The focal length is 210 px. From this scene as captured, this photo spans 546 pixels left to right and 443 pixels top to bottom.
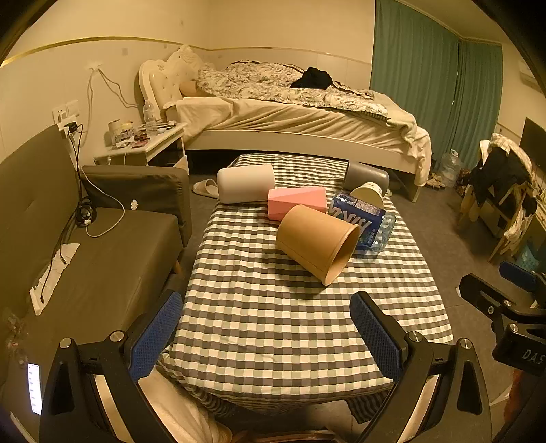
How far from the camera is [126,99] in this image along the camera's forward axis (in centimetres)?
90.1

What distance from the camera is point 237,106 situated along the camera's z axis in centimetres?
114.3

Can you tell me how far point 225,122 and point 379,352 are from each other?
139.6cm

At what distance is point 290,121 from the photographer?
3.834 ft

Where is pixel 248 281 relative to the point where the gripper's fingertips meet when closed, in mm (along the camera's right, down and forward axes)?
(-21, 29, 141)

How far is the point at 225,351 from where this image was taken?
202 millimetres

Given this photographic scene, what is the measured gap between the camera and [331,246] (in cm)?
22.7

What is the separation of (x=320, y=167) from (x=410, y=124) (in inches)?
43.31

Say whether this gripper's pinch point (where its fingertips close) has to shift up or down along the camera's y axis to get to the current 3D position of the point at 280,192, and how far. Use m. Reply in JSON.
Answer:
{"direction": "up", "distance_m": 0.102}

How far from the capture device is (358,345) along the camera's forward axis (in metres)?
0.207

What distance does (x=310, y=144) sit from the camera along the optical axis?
4.062 feet

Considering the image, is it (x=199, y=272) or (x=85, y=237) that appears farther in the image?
(x=85, y=237)

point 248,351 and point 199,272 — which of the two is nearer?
point 248,351

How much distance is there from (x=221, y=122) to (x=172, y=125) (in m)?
0.326

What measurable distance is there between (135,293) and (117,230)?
28.7 cm

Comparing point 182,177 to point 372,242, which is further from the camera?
point 182,177

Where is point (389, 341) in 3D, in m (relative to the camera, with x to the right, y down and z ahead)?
(0.050, 0.044, 0.065)

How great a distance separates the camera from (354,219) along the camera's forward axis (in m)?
0.299

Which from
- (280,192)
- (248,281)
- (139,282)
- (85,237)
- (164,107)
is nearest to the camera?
(248,281)

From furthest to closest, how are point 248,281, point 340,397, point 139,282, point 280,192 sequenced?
point 139,282
point 280,192
point 248,281
point 340,397

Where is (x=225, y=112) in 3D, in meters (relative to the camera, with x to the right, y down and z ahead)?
(-0.253, -0.771, 1.169)

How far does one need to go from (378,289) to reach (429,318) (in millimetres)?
102

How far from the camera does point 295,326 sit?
0.228 m

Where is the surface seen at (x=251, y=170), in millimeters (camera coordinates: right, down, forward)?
(-25, -114, 367)

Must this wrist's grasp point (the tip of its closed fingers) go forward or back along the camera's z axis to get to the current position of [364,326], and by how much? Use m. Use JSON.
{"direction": "back", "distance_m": 0.042}

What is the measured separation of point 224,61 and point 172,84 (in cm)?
129.5

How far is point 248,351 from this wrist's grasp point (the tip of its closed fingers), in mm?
121
